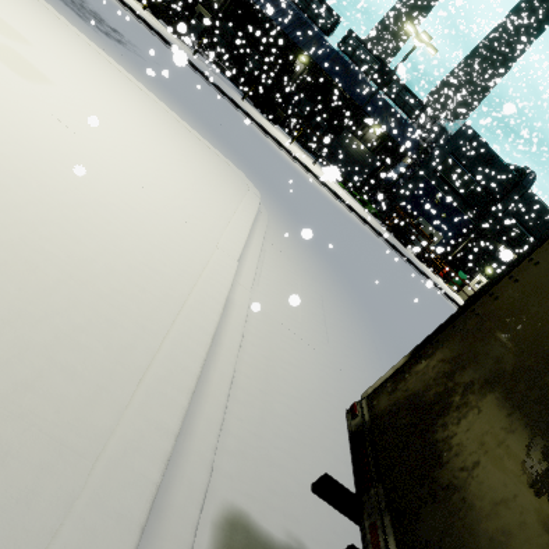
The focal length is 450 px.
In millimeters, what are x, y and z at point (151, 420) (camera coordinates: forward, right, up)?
(2660, -739, -874)

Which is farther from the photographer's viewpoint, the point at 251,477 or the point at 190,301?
the point at 190,301

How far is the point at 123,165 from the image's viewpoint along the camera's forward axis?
5611 mm

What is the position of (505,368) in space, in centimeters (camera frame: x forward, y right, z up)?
(180, 94, -39)

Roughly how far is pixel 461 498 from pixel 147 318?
8.54ft

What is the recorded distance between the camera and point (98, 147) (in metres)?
5.50

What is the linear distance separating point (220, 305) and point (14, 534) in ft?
9.35

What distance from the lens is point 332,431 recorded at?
476 cm

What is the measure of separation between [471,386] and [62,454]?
6.33 ft

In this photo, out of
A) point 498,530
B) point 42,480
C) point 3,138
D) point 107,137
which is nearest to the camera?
point 498,530

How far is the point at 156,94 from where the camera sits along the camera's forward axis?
1211 cm

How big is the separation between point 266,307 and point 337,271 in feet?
17.7

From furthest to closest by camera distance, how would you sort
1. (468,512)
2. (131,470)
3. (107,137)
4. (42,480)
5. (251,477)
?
(107,137) → (251,477) → (131,470) → (42,480) → (468,512)

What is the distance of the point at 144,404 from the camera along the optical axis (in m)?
2.71

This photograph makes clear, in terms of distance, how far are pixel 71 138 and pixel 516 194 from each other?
3879cm

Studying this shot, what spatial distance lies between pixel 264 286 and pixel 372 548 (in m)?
5.10

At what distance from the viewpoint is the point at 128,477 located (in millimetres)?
2258

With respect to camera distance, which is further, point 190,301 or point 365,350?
point 365,350

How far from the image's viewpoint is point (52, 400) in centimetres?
234

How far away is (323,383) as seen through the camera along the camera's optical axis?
218 inches

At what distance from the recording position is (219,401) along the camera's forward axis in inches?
144

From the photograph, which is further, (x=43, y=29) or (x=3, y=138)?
(x=43, y=29)

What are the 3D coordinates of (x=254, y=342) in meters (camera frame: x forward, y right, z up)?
(5.06, -0.23, -0.77)
